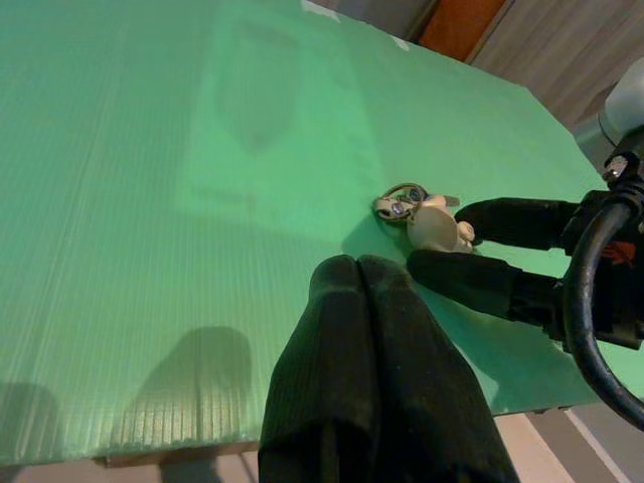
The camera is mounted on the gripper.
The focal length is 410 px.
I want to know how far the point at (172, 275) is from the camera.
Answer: Approx. 0.165 metres
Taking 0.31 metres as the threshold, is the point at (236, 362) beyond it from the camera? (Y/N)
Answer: N
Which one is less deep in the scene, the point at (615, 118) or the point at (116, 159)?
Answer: The point at (615, 118)
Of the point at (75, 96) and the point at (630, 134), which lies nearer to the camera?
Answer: The point at (630, 134)
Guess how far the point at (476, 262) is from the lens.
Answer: Approx. 0.193 metres
